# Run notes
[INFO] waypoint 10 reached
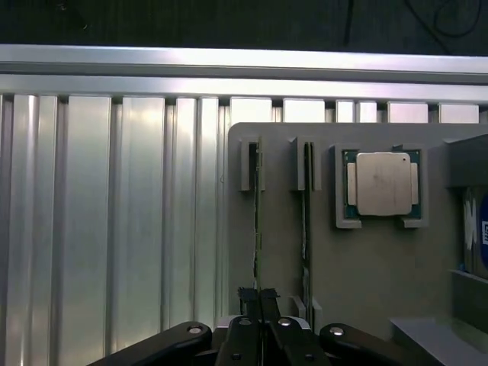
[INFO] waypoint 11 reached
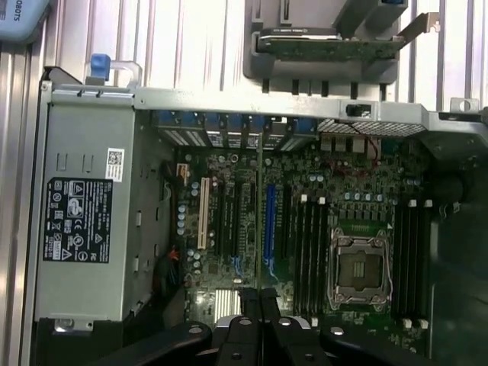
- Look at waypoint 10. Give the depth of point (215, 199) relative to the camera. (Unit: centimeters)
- 22.2 centimeters
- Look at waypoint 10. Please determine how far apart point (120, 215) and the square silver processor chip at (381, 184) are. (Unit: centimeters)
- 18.6 centimeters
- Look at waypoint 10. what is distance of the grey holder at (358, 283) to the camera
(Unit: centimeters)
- 21.3 centimeters
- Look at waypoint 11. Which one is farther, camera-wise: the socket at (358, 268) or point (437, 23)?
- The socket at (358, 268)
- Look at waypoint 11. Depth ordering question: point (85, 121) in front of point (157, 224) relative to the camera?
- Yep
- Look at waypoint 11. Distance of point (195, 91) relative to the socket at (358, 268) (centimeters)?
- 29.2 centimeters
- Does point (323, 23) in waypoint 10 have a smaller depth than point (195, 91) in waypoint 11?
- Nope
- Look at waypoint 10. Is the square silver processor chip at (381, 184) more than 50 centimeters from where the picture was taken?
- Nope
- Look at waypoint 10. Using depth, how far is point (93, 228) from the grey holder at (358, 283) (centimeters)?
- 19.6 centimeters
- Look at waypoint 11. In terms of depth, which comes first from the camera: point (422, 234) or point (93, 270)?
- Point (93, 270)
